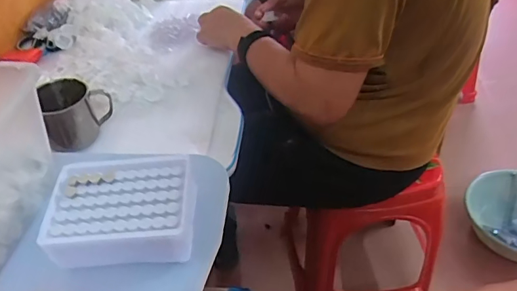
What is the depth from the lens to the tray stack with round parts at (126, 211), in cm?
44.6
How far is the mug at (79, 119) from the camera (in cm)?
65.7
